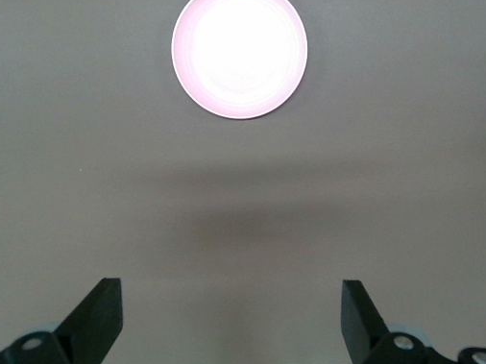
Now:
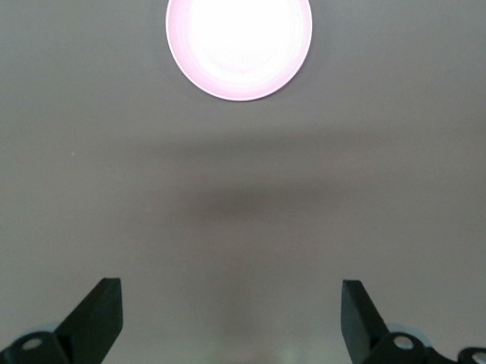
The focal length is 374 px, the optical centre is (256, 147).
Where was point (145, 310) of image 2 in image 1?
[146, 325]
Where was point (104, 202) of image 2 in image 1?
[109, 216]
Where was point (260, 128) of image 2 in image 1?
[259, 145]
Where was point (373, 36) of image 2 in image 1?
[364, 58]
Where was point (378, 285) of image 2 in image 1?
[375, 299]
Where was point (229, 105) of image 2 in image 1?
[229, 123]
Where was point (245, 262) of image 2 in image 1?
[245, 276]
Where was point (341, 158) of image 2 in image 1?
[336, 174]
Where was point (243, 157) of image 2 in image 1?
[243, 173]
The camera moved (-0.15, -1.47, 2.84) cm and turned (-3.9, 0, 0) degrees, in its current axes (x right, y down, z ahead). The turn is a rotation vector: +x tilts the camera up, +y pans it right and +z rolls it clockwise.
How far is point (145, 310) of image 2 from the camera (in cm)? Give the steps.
Match in image 1: (146, 325)
Lens distortion: small
With the camera's turn undone = (146, 325) rotated by (3.9, 0, 0) degrees = (149, 295)
Parallax in y = 295 − 310 = -15 px
Pixels from centre = 295 − 147 = 148 px
Depth = (focal length × move down − pixels from centre × move ahead) / parallax = (374 × (-1.47) − 148 × 2.84) / (-15) = (-549.78 − 420.32) / (-15) = -970.1 / (-15) = 64.7 cm
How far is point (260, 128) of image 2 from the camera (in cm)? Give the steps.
Match in image 1: (259, 145)
Lens distortion: small
With the camera's turn undone = (259, 145) rotated by (3.9, 0, 0) degrees = (259, 119)
Parallax in y = 119 − 128 = -9 px, too small to triangulate
Depth by eye ≈ 55.9 cm
